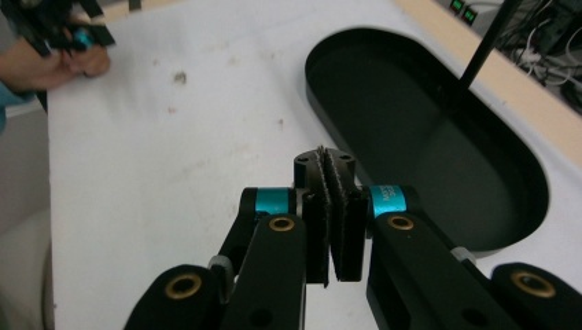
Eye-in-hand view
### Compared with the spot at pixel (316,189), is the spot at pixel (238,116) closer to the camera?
No.

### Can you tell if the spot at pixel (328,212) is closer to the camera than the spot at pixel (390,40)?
Yes.

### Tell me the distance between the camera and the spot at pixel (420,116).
Around 340 millimetres.

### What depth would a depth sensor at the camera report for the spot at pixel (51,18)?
It's 301 millimetres away.

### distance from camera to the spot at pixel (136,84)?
It's about 391 millimetres away.

